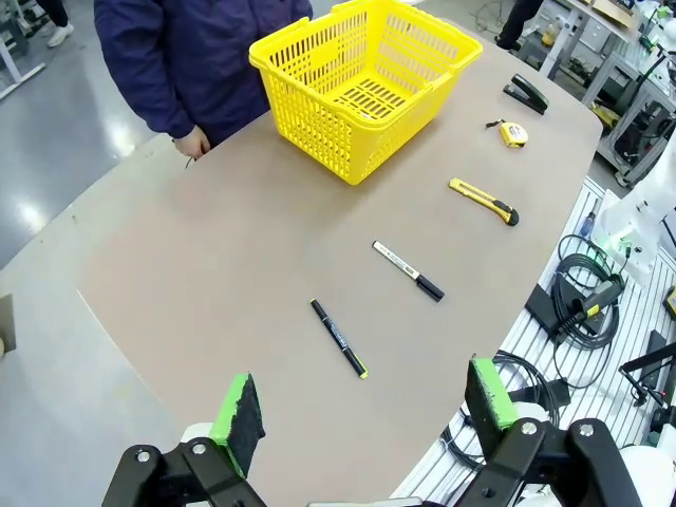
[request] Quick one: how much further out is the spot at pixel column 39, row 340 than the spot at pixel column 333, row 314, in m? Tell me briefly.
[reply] My estimate is 0.716m.
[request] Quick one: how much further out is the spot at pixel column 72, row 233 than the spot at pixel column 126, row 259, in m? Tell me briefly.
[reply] My estimate is 0.950m.
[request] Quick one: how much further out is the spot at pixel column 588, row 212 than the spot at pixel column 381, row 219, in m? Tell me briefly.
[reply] My estimate is 0.257m.
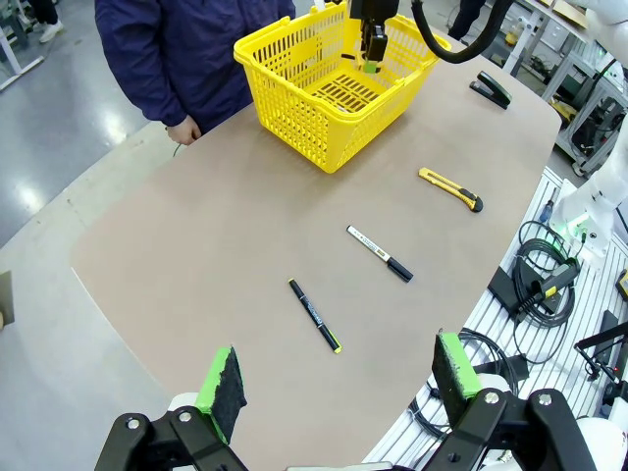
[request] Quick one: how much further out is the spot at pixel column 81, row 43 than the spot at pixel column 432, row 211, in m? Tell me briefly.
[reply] My estimate is 1.591m.
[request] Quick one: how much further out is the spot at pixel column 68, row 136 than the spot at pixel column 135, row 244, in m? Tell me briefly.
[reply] My estimate is 1.216m.
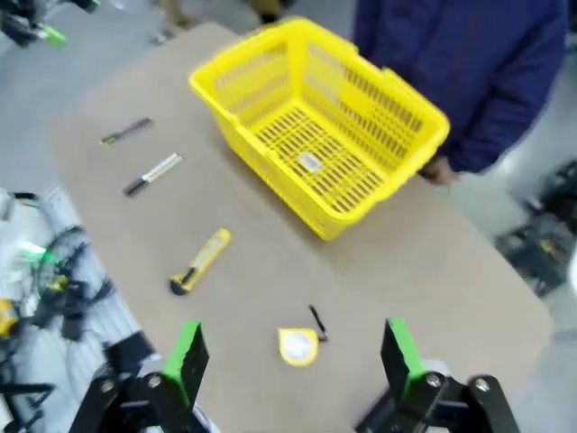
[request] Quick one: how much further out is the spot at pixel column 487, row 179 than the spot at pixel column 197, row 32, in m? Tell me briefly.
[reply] My estimate is 0.904m.
